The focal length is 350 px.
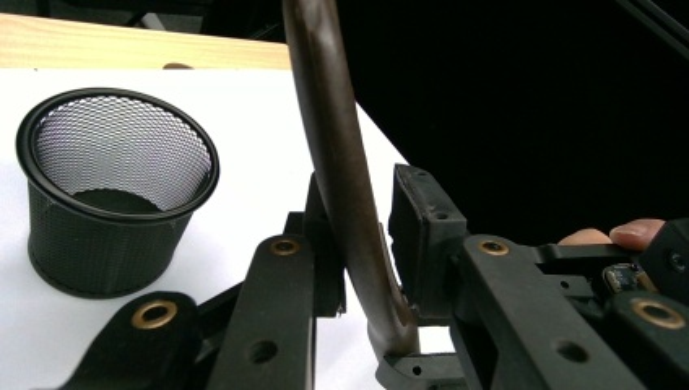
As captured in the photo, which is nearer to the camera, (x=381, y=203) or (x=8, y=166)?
(x=8, y=166)

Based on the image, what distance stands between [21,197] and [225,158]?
155 millimetres

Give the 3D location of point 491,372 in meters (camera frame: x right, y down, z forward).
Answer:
(0.028, 0.034, 0.067)

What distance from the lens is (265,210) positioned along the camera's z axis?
336mm

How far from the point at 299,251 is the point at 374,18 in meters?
1.31

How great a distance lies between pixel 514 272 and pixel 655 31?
97.1cm

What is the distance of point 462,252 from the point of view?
75mm

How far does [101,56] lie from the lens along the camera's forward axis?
14.41 inches

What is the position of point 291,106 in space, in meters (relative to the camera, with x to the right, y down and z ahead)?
(-0.069, -0.117, 0.463)

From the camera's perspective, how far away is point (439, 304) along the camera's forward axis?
0.292 ft

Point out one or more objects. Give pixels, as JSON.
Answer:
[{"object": "black mesh cup", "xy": [114, 195]}]

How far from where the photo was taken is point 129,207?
0.841 ft

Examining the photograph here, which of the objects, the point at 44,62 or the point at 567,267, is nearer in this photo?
the point at 567,267

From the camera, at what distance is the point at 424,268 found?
8.5 centimetres

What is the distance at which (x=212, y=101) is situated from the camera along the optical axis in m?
0.39

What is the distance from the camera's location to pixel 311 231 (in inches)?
3.27

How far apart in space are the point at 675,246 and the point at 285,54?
567 mm
